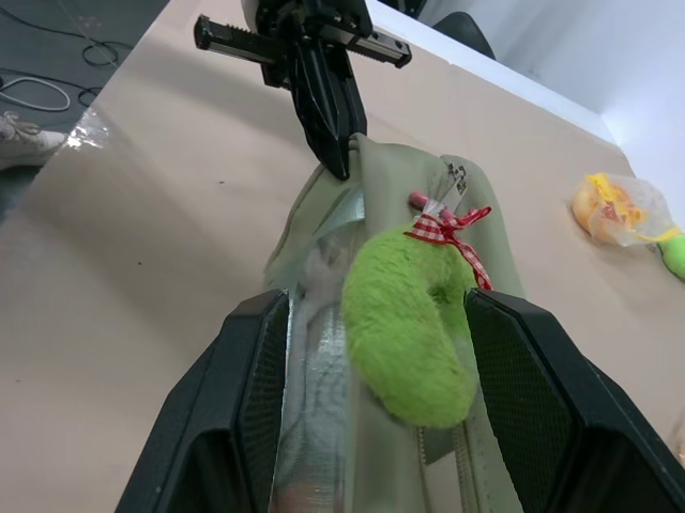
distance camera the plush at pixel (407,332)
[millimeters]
120
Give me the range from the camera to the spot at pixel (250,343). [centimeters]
7.3
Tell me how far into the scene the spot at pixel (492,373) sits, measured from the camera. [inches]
3.4
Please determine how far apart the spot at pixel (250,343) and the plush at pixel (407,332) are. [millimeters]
59
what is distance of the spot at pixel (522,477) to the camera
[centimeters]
7.4
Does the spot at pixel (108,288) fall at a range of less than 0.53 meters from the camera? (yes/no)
yes
